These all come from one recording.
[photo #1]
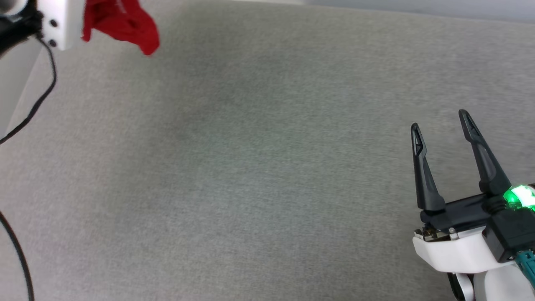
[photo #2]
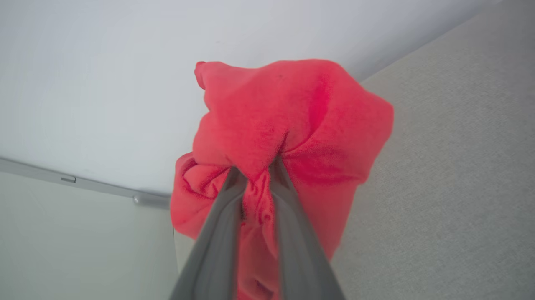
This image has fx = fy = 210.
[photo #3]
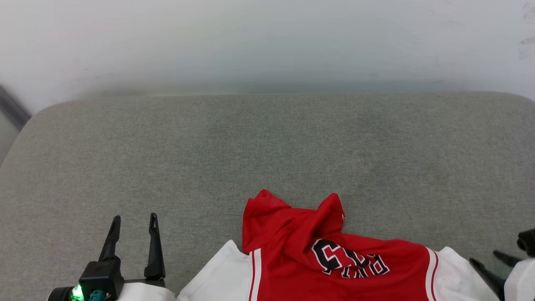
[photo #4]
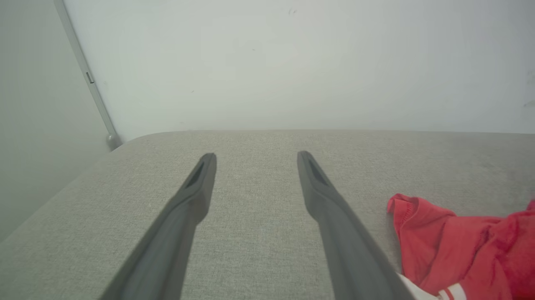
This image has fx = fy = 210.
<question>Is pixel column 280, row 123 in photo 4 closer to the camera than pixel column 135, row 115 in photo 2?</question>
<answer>No</answer>
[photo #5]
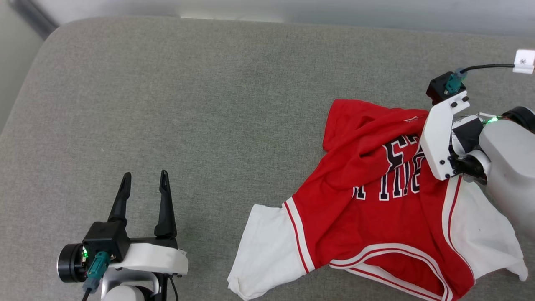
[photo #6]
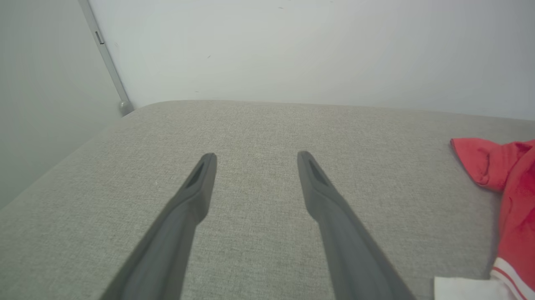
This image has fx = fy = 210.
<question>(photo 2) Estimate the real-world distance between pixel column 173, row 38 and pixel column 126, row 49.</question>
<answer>~0.088 meters</answer>
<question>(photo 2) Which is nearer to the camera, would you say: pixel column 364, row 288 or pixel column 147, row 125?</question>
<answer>Pixel column 364, row 288</answer>
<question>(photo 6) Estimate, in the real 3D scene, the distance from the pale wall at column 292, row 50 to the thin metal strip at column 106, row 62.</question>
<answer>~0.591 meters</answer>
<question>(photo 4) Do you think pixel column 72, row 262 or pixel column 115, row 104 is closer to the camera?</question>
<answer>Pixel column 72, row 262</answer>
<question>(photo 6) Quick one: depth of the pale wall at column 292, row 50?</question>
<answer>~0.548 meters</answer>
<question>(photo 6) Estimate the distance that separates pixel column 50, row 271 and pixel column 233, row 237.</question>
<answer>~0.161 meters</answer>
